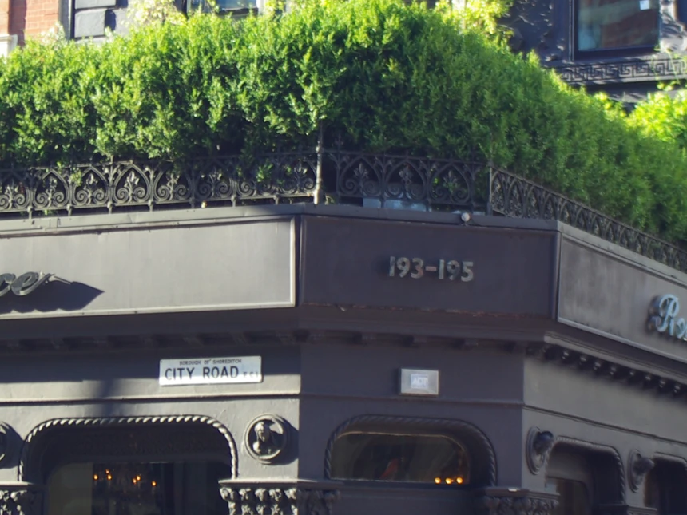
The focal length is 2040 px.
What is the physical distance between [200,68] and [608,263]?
13.9 feet

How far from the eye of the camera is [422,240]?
17617 millimetres

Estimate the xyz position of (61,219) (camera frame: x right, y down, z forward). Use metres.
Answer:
(-2.52, -0.33, 18.19)

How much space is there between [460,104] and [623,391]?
376 centimetres

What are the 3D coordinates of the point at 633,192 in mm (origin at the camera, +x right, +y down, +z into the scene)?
(2962, -667, 20790)

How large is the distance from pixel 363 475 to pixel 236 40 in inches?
159

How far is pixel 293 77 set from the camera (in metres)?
17.9

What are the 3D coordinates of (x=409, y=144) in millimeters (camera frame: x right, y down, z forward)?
(586, -1000, 18114)

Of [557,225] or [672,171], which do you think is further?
[672,171]

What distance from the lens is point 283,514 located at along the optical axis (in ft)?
56.5

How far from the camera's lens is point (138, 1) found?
966 inches

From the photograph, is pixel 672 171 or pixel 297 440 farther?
pixel 672 171

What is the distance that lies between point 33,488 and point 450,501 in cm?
380

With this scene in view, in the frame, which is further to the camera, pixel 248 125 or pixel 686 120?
pixel 686 120

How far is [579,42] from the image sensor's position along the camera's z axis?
2448 cm

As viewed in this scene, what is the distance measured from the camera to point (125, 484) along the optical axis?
1854cm

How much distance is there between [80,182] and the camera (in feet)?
61.8

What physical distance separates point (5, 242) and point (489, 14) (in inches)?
316

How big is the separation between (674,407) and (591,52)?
201 inches

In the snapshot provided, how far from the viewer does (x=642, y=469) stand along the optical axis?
20.5m

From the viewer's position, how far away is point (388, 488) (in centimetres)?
1777
